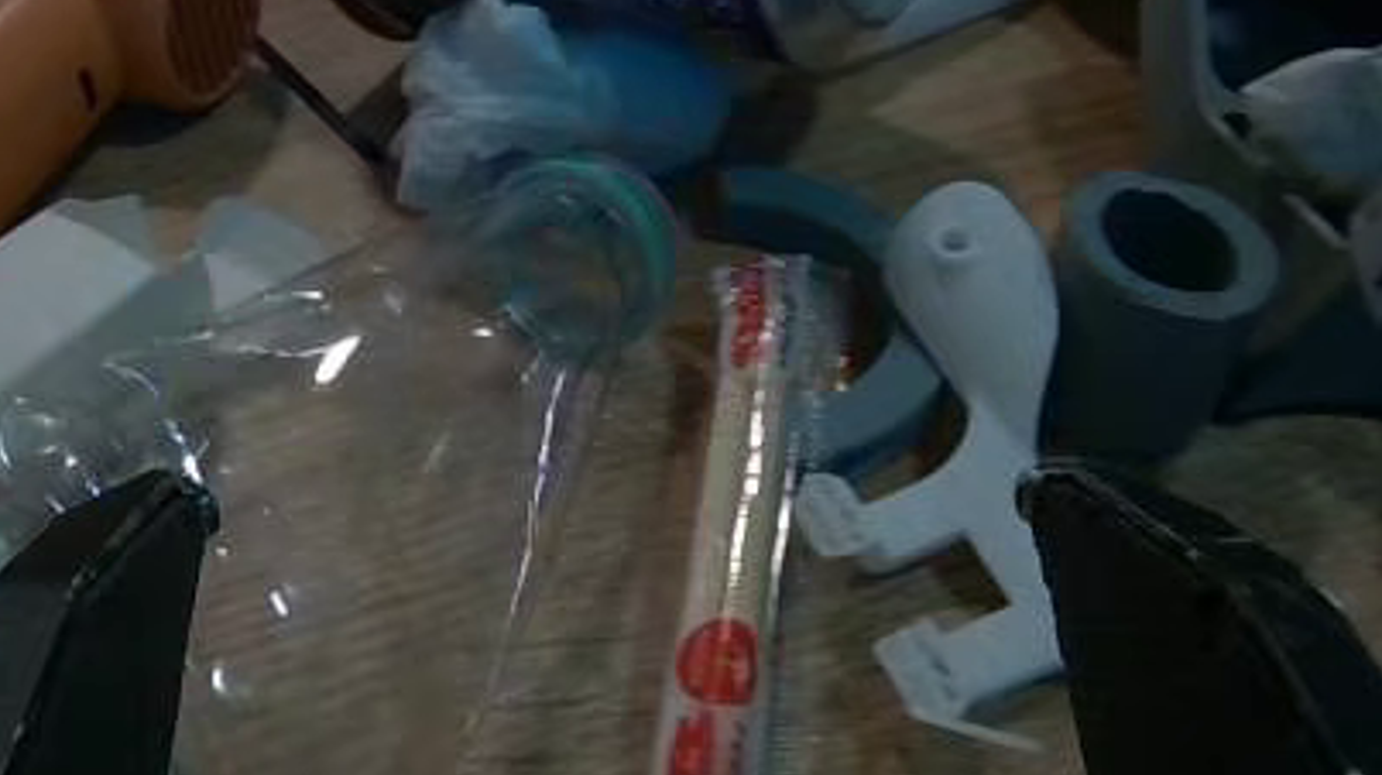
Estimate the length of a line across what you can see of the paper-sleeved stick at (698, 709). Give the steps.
True span ≈ 1.2 cm
Endpoints: (664, 704), (762, 719)
Span in pixels = √((762 − 664)² + (719 − 704)²) = 99 px
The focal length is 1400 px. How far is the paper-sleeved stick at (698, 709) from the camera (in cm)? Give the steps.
Depth = focal length × true span ÷ span in pixels = 1400 × 1.2 ÷ 99 = 17.0 cm
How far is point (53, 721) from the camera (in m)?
0.075
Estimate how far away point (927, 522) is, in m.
0.191
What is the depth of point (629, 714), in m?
0.181
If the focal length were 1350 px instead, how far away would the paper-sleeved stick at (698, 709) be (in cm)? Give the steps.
Depth = focal length × true span ÷ span in pixels = 1350 × 1.2 ÷ 99 = 16.4 cm
